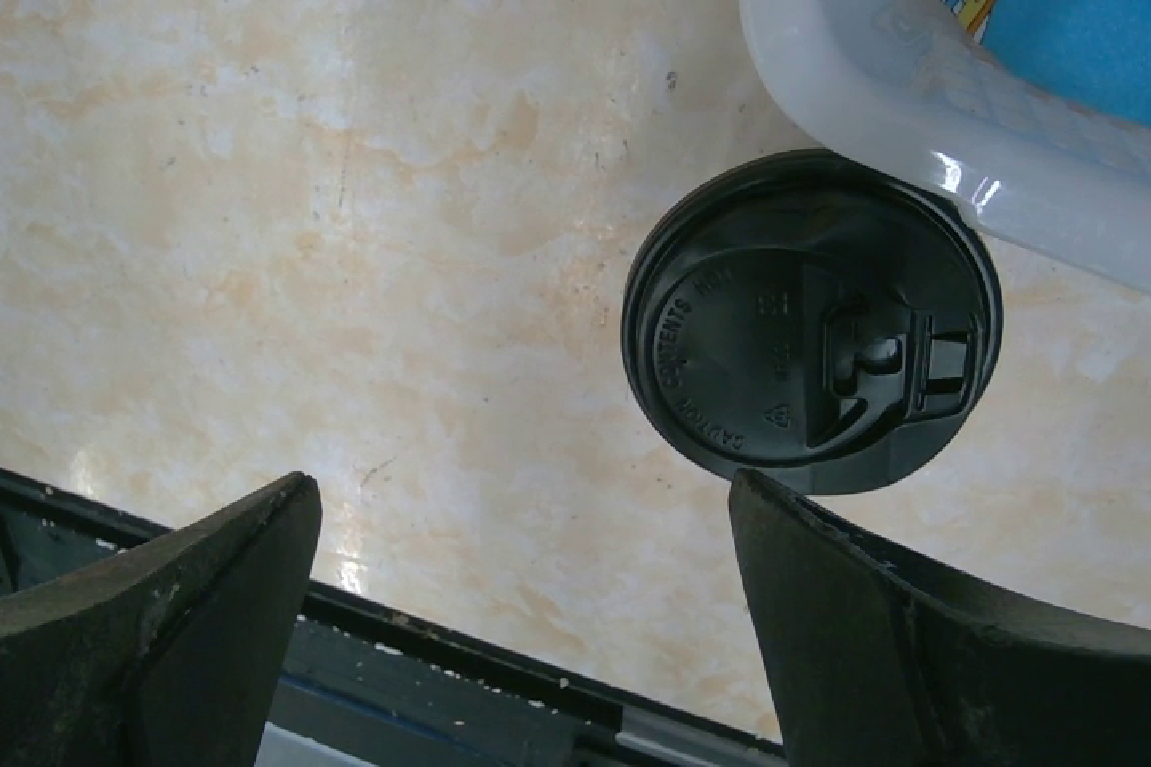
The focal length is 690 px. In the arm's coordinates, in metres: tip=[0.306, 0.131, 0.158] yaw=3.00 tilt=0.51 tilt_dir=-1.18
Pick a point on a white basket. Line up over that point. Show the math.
White basket: pixel (1067, 179)
Where the gripper would land: (629, 294)
Offset right in the image ~ 0.098 m
Offset up in the image ~ 0.063 m
Image right, in the arm's axes = (cos(yaw), sin(yaw)) = (cos(3.00), sin(3.00)) = (-0.990, 0.141)
Image up, in the arm's axes = (-sin(yaw), cos(yaw)) = (-0.141, -0.990)
Move = offset right * image right + offset up * image up = 0.098 * (-0.990, 0.141) + 0.063 * (-0.141, -0.990) = (-0.106, -0.049) m
Target = tip + move = (0.306, 0.131) + (-0.106, -0.049) = (0.200, 0.082) m
Distance to move = sqrt((-0.106)**2 + (-0.049)**2) = 0.117 m
Lined up to begin with (within 0.02 m)? 0.117 >= 0.02, so no
